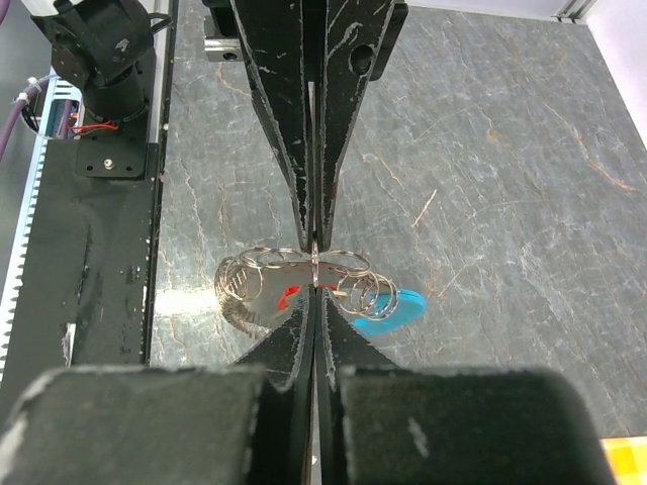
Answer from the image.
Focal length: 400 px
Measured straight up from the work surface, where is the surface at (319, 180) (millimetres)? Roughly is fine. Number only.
281
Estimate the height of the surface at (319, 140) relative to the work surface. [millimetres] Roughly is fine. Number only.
294
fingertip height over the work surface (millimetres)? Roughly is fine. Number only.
263
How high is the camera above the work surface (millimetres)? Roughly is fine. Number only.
406
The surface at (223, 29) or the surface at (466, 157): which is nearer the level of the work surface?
surface at (466, 157)
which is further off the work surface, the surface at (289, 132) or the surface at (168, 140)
surface at (289, 132)
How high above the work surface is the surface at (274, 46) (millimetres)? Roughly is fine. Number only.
321
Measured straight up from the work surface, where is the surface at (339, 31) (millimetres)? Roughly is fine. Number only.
328
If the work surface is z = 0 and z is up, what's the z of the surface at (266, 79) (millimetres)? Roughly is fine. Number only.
312
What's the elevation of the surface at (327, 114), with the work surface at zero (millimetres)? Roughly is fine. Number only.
304
